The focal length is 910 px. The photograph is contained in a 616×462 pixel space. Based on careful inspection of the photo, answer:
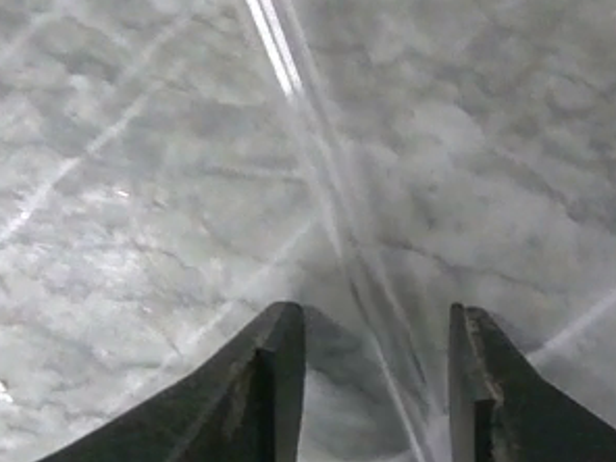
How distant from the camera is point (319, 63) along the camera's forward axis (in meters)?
0.14

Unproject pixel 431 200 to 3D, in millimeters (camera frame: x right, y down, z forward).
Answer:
(20, -5, 146)

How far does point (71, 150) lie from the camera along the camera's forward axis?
0.15 metres

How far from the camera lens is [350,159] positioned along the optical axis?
14.5 cm

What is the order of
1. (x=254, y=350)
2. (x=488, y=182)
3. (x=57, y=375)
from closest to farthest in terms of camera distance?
(x=254, y=350)
(x=488, y=182)
(x=57, y=375)

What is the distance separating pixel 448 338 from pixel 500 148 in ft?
0.11

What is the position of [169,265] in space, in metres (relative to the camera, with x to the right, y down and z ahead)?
(-0.023, 0.006, 0.155)

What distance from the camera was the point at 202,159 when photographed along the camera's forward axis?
149mm

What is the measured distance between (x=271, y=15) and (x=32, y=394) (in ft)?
0.26

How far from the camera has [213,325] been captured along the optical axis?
0.16 m

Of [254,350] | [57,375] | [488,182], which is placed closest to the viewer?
[254,350]

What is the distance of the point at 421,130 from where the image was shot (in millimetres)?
142

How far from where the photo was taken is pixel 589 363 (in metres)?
0.15

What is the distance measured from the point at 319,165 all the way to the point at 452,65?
27mm

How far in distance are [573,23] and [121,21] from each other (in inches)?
2.76

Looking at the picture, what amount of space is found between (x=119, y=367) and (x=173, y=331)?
0.01 m

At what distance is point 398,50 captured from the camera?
0.14 metres

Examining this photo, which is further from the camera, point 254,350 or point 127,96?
point 127,96

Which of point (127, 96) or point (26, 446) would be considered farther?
point (26, 446)

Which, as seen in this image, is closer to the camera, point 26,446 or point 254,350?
point 254,350

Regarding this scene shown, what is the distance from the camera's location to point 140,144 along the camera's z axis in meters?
0.15

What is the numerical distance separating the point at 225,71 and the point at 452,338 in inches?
2.15

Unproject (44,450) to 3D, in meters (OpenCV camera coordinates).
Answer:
(-0.047, 0.039, 0.168)
